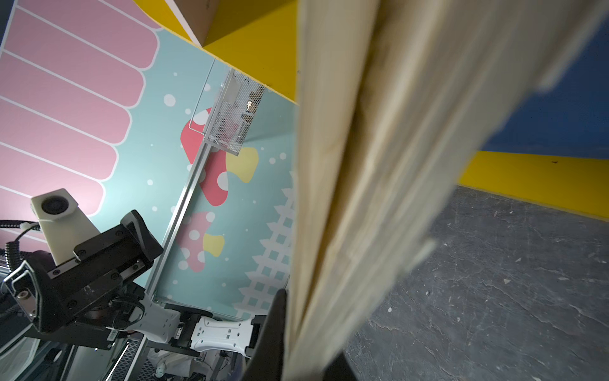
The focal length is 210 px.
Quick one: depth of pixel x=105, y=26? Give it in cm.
54.9
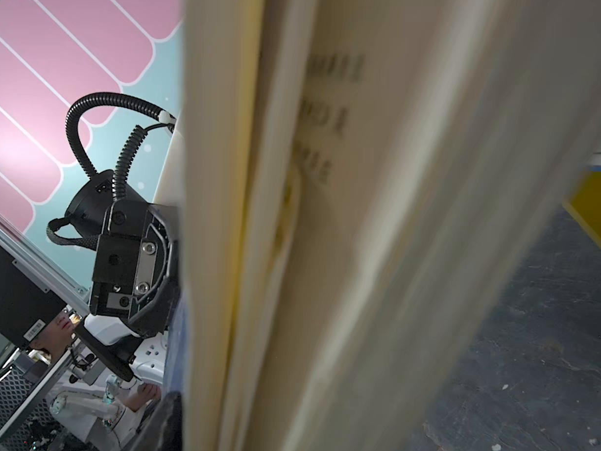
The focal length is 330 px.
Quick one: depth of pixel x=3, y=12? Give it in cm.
56.2
